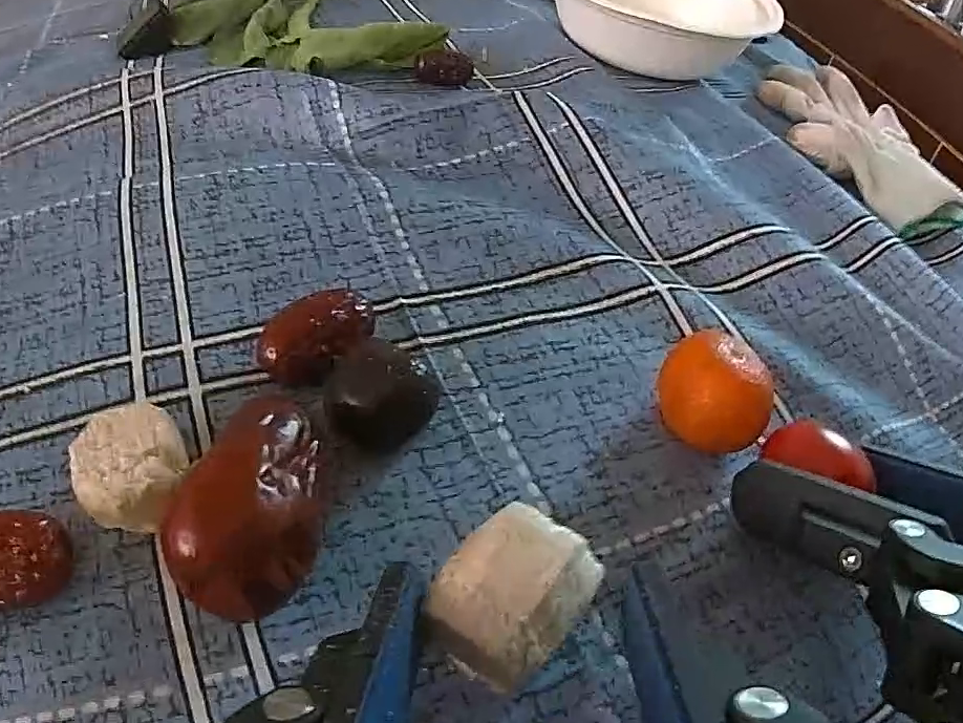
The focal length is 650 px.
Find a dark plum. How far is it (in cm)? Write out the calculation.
Position in the image: (380, 396)
Opposite edges: (335, 365), (418, 431)
Size in pixels = √((418 - 335)² + (431 - 365)²) = 106 px
Actual size ≈ 2.4 cm
Depth = focal length · actual size / size in pixels = 650 · 2.4 / 106 = 14.7 cm
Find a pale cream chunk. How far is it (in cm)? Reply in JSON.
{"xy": [514, 610], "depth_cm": 10.7}
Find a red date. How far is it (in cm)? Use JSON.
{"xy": [316, 348], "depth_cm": 14.6}
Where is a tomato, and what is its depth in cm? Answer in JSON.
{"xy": [815, 453], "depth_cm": 14.3}
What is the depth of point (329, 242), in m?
0.186
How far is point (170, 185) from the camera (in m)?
0.182
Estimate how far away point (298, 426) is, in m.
0.123
